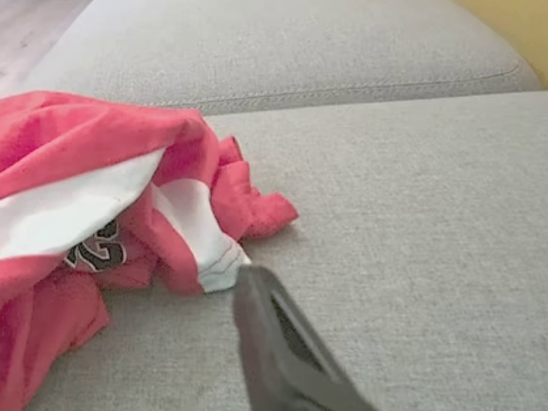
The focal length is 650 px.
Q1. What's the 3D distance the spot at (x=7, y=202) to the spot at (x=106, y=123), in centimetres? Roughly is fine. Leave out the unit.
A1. 5

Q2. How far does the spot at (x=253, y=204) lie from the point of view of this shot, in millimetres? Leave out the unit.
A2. 304

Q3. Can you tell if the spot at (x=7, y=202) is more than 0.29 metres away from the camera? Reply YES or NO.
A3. NO

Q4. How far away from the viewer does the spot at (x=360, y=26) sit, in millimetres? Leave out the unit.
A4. 755

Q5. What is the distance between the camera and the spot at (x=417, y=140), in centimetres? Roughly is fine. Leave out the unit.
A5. 42

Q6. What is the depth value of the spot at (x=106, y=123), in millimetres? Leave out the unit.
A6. 237

